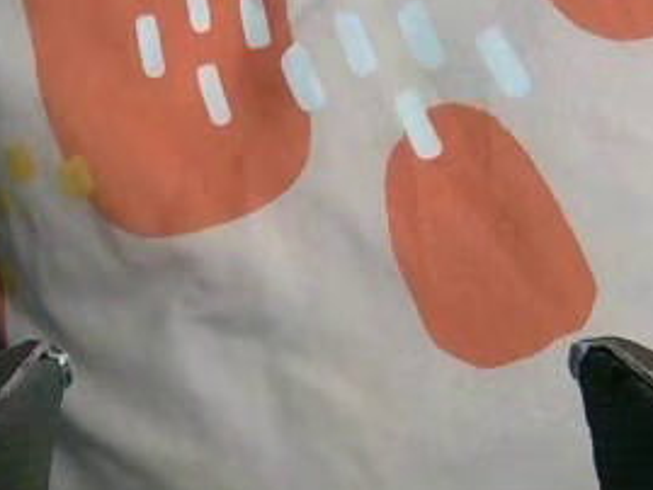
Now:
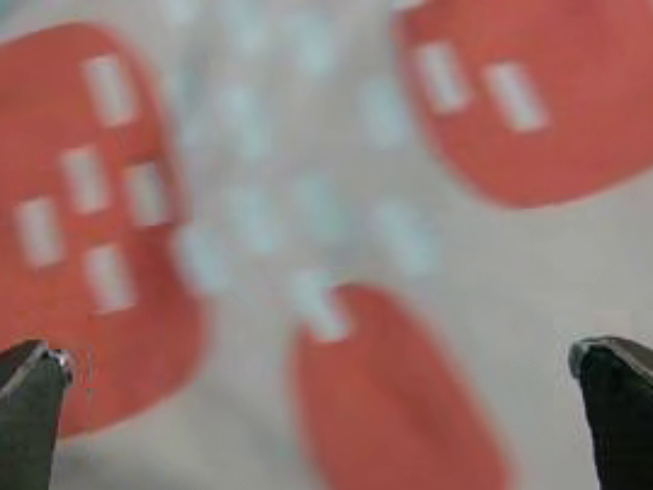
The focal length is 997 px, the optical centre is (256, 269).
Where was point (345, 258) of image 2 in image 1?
[445, 80]
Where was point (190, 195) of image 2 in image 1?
[297, 17]
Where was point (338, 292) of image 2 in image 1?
[436, 111]
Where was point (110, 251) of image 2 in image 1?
[217, 68]
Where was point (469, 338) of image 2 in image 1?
[562, 160]
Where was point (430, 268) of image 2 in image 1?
[528, 92]
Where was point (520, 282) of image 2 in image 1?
[615, 109]
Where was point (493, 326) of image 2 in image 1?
[587, 149]
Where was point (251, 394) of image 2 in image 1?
[347, 204]
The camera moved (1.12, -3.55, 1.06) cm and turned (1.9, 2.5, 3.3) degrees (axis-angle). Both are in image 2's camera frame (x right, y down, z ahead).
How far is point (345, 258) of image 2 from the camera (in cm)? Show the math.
In image 1: (445, 80)
Lens distortion: small
With the camera's turn undone = (445, 80) rotated by (-1.9, -2.5, -3.3) degrees = (389, 106)
Shift in y = 106 − 258 = -152 px
Pixels from centre = 106 − 269 = -163 px
Depth = (focal length × move down − pixels from centre × move ahead) ÷ shift = (997 × (-3.55) − (-163) × 1.06) ÷ (-152) = (-3539.35 − (-172.78)) ÷ (-152) = -3366.57 ÷ (-152) = 22.1 cm
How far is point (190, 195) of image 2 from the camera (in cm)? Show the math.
In image 1: (297, 17)
Lens distortion: small
With the camera's turn undone = (297, 17) rotated by (-1.9, -2.5, -3.3) degrees = (240, 51)
Shift in y = 51 − 195 = -144 px
Pixels from centre = 51 − 269 = -218 px
Depth = (focal length × move down − pixels from centre × move ahead) ÷ shift = (997 × (-3.55) − (-218) × 1.06) ÷ (-144) = (-3539.35 − (-231.08)) ÷ (-144) = -3308.27 ÷ (-144) = 23.0 cm
